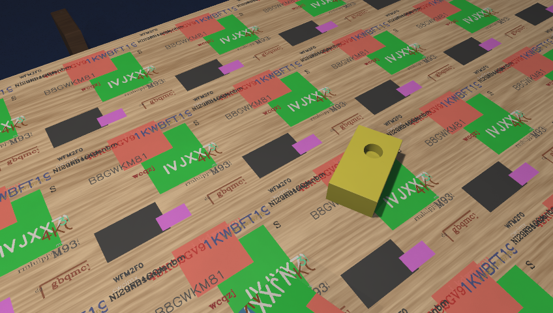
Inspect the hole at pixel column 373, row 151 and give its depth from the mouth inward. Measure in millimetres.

13 mm

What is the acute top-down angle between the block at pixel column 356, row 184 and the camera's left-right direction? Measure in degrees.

63°

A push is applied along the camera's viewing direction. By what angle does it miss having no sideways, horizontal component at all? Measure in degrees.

39°

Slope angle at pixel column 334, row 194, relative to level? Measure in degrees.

90°

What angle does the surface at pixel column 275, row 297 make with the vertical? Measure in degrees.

70°

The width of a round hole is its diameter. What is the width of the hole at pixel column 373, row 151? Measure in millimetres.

21 mm

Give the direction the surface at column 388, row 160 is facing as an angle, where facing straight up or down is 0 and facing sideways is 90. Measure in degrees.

0°

